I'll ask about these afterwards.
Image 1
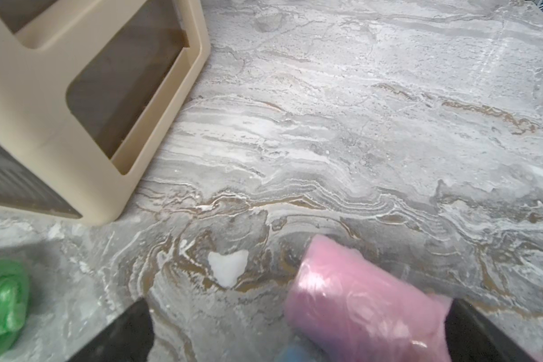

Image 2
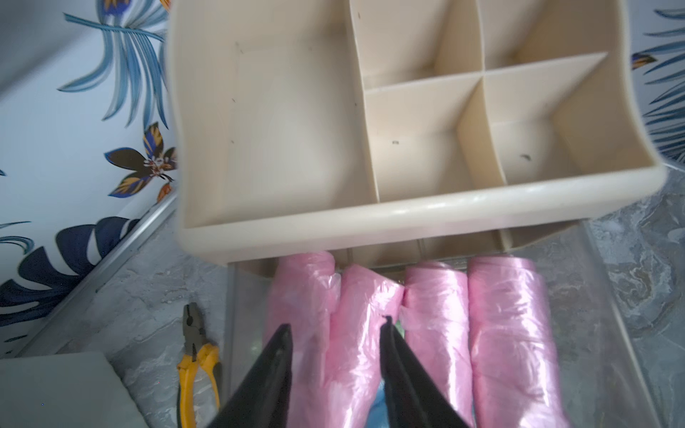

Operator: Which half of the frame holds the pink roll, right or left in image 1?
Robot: Right
